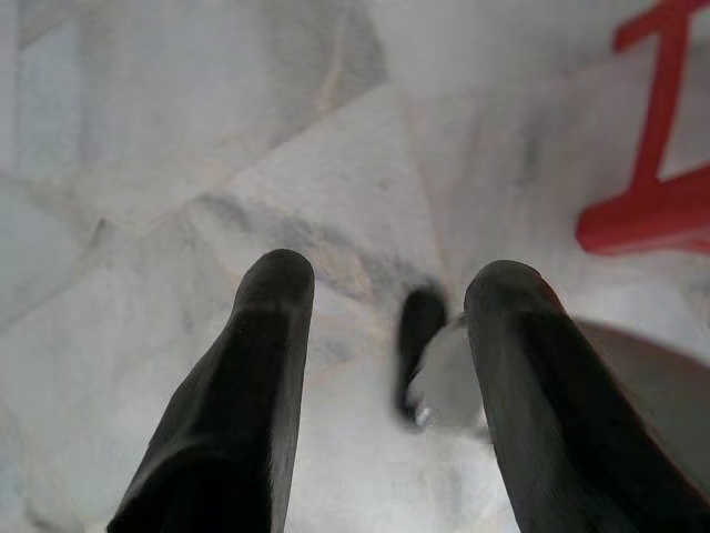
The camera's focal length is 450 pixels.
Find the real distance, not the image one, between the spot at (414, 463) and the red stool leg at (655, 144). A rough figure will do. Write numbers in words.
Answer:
fifty-three centimetres
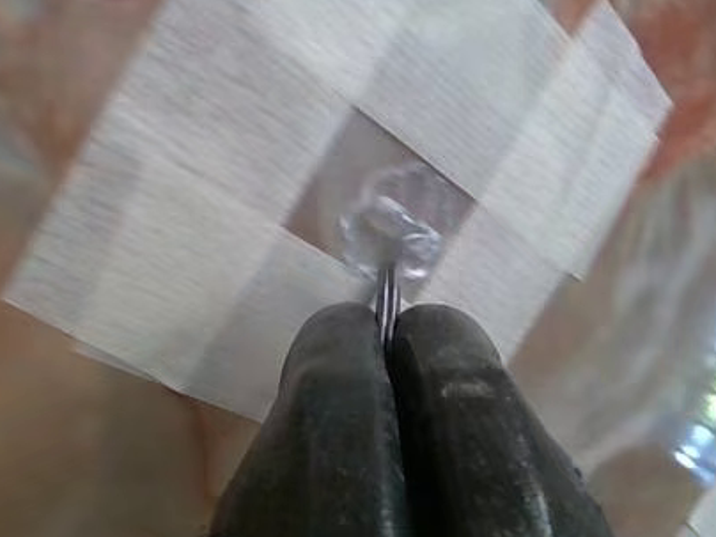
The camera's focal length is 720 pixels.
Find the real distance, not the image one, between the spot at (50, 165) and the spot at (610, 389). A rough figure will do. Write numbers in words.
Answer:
thirteen centimetres
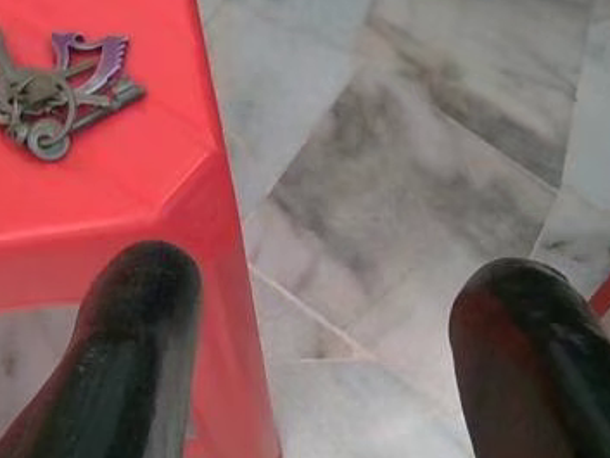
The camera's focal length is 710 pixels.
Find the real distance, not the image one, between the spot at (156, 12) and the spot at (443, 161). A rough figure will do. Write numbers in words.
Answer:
sixty-one centimetres
